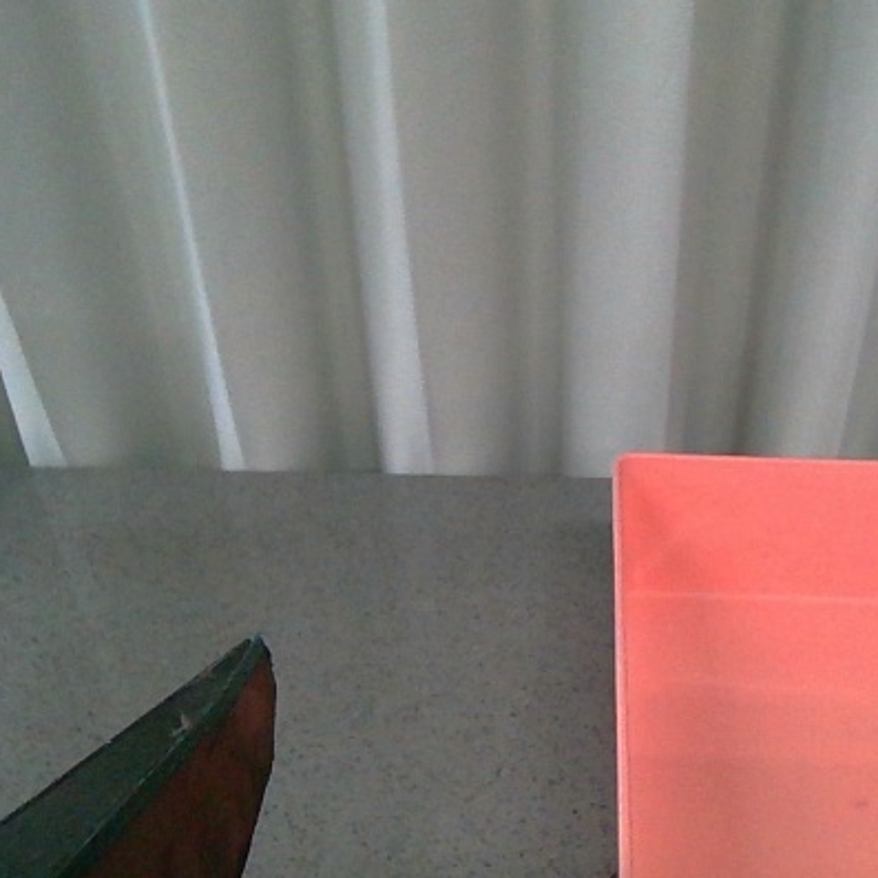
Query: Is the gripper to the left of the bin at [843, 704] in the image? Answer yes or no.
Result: yes
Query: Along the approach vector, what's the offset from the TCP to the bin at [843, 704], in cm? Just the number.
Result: 28.6
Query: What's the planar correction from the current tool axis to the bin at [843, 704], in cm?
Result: 15.3 to the right, 29.1 down
